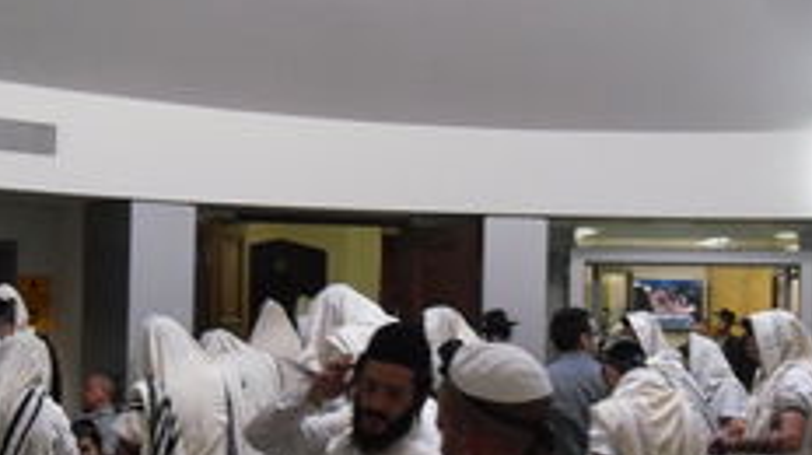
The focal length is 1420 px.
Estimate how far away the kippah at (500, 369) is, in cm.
220.0
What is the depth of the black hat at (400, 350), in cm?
340.0
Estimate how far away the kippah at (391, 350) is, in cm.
340.0
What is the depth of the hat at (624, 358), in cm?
540.0
